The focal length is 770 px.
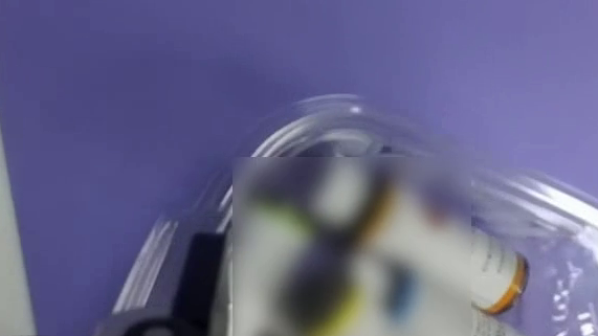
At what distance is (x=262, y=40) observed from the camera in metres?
0.254

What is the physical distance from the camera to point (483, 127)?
27.1cm

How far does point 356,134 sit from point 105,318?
0.342 ft

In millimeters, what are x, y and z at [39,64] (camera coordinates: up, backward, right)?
(33, -242, -82)

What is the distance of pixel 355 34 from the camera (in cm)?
25.9

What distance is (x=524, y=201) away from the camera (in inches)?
10.69

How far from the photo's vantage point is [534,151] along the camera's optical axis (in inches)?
10.86

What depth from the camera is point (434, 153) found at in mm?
267

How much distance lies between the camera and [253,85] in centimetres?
25.5

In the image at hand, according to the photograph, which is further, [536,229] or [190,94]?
[536,229]

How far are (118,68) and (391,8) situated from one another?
93mm

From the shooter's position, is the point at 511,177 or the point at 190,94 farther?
the point at 511,177

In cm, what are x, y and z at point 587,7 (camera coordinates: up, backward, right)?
(5.7, -27.4, 10.2)

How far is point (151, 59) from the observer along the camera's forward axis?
248mm

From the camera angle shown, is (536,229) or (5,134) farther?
(536,229)

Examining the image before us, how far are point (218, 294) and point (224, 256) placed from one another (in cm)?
1.3

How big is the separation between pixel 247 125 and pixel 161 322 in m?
0.144

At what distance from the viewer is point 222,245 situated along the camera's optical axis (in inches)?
5.83

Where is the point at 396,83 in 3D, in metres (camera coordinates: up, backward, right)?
(0.029, -0.264, 0.033)
